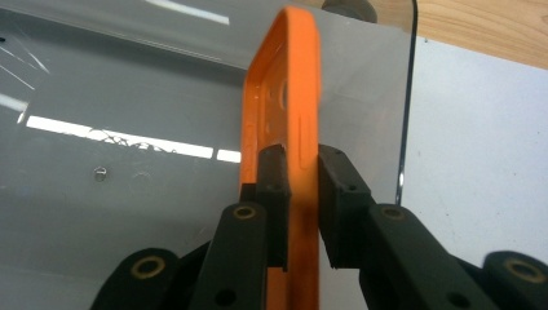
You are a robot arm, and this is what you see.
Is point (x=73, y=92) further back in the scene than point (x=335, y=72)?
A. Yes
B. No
B
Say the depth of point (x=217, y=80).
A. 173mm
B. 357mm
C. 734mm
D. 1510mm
A
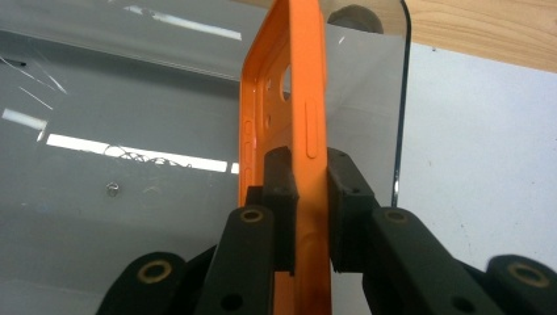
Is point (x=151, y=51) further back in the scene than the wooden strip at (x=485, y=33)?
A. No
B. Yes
A
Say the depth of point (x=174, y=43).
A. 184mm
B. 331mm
A
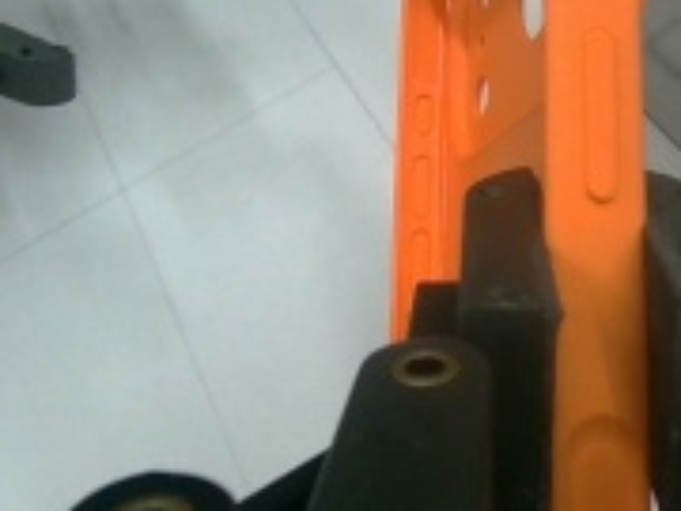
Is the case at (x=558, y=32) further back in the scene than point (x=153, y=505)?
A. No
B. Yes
B
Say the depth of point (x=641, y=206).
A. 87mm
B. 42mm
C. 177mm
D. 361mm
A
